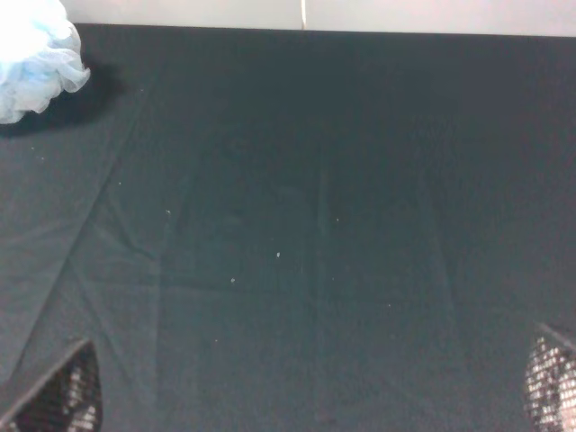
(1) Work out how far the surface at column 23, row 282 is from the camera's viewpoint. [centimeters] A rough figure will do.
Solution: About 45 centimeters from the camera.
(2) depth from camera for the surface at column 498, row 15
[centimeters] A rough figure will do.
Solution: 62 centimeters, roughly.
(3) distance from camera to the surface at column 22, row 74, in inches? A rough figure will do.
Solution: About 22 inches.
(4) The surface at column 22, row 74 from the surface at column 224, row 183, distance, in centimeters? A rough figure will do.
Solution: They're about 24 centimeters apart.
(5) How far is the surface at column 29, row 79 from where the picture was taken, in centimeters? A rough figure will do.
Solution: Somewhere near 55 centimeters.
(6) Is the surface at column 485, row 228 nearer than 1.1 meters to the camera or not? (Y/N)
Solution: Y
